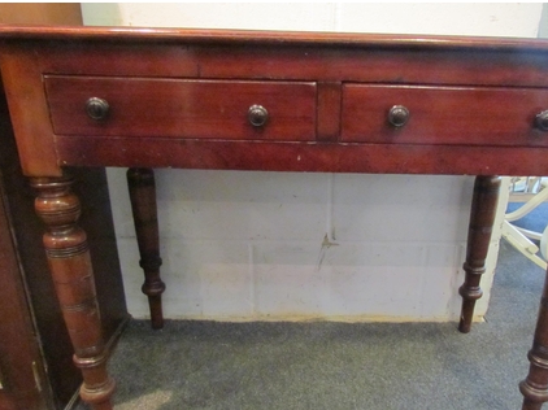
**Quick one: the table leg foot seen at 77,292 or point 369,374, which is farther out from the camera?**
point 369,374

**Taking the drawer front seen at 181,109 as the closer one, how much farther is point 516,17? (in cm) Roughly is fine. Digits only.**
43

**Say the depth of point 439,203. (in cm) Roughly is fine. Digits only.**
148

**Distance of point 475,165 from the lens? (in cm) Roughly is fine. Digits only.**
95

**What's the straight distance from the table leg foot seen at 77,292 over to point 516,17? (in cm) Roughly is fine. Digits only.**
117

